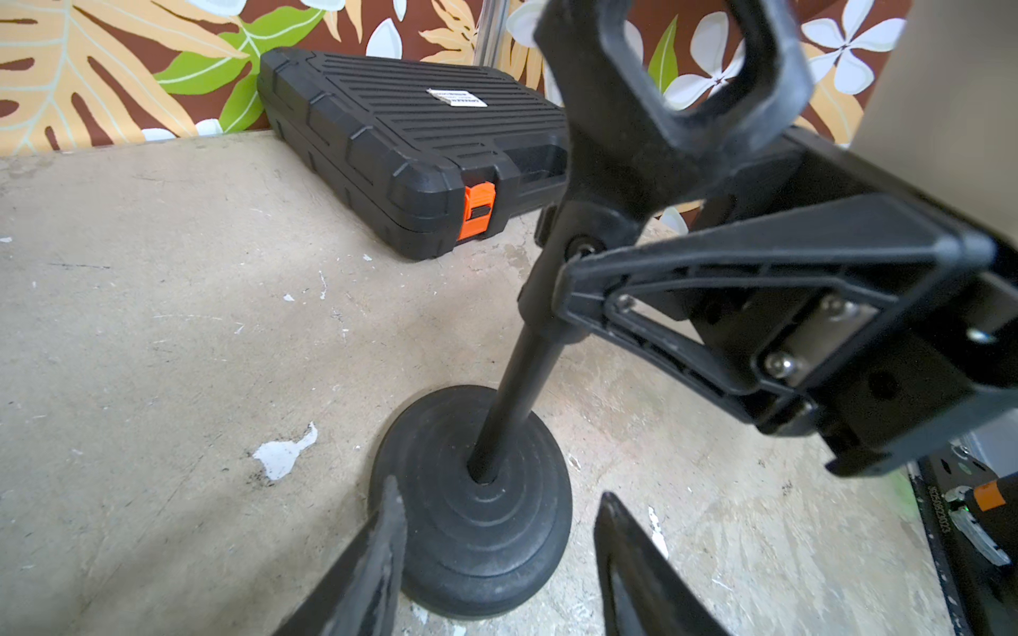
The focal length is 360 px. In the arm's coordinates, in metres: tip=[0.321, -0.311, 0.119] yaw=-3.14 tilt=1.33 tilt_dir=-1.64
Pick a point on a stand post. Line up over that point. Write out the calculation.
Stand post: pixel (507, 396)
Spot straight below the gripper: (449, 605)
Gap right in the picture ≈ 0.004 m
Gap up in the picture ≈ 0.045 m
Picture right, in the arm's axes = (cos(yaw), sin(yaw)) = (cos(-3.14), sin(-3.14)) = (-1.000, -0.002)
Picture up, in the arm's axes = (-sin(yaw), cos(yaw)) = (0.002, -1.000)
Move = gap right * picture right + gap up * picture up = 0.004 * (-1.000, -0.002) + 0.045 * (0.002, -1.000) = (-0.004, -0.045) m
Target = tip + move = (0.321, -0.311) + (-0.004, -0.045) = (0.317, -0.356) m
Length of the move = sqrt((-0.004)^2 + (-0.045)^2) = 0.045 m
Lined up before the move (within 0.02 m)? 0.045 >= 0.02, so no
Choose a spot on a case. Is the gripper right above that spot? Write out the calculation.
Case: pixel (407, 143)
Spot straight below the gripper: (449, 605)
Gap right in the picture ≈ -0.080 m
Gap up in the picture ≈ 0.272 m
Picture right, in the arm's axes = (cos(yaw), sin(yaw)) = (cos(-3.14), sin(-3.14)) = (-1.000, -0.002)
Picture up, in the arm's axes = (-sin(yaw), cos(yaw)) = (0.002, -1.000)
Move = gap right * picture right + gap up * picture up = -0.080 * (-1.000, -0.002) + 0.272 * (0.002, -1.000) = (0.081, -0.272) m
Target = tip + move = (0.321, -0.311) + (0.081, -0.272) = (0.402, -0.583) m
Length of the move = sqrt(0.081^2 + (-0.272)^2) = 0.284 m
Lined up (within 0.02 m)? 0.284 >= 0.02, so no
